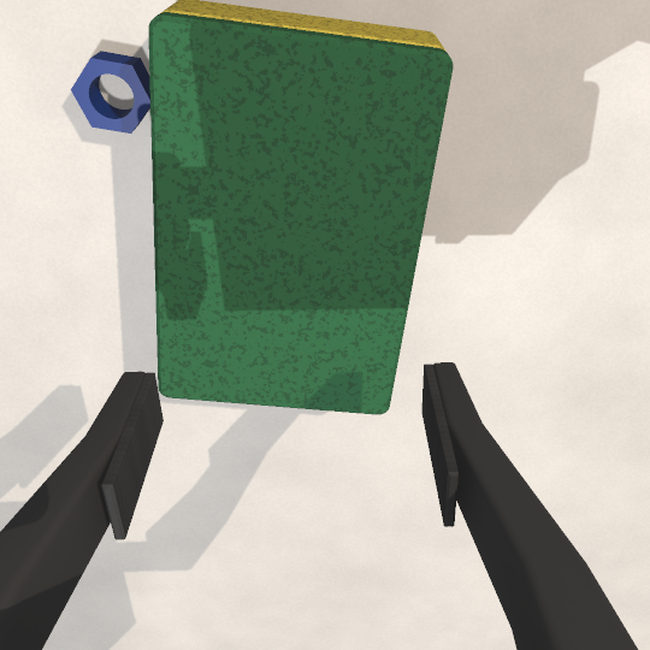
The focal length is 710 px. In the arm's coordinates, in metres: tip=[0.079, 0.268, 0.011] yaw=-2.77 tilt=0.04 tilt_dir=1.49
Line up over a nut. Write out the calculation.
Nut: at (96, 101)
Where the gripper would land: (298, 321)
Offset right in the image ≈ -0.047 m
Offset up in the image ≈ 0.048 m
Image right, in the arm's axes = (cos(yaw), sin(yaw)) = (cos(-2.77), sin(-2.77)) = (-0.932, -0.363)
Image up, in the arm's axes = (-sin(yaw), cos(yaw)) = (0.363, -0.932)
Move = offset right × image right + offset up × image up = -0.047 × (-0.932, -0.363) + 0.048 × (0.363, -0.932) = (0.061, -0.028) m
New position = tip + move = (0.079, 0.268) + (0.061, -0.028) = (0.140, 0.240) m
Distance to move = √(0.061² + (-0.028)²) = 0.067 m
Already lined up (within 0.02 m)? 0.067 ≥ 0.02, so no
